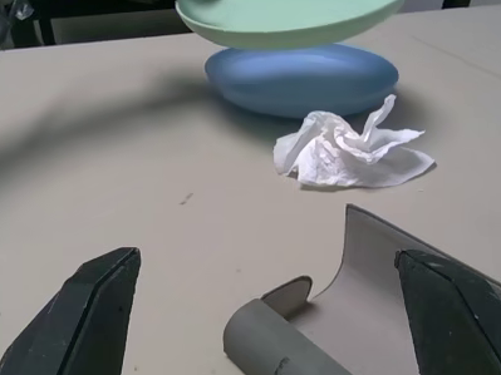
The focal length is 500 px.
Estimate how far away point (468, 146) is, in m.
0.416
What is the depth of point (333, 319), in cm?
25.2
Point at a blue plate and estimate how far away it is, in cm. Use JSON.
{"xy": [301, 78], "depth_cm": 52.8}
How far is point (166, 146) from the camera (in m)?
0.407
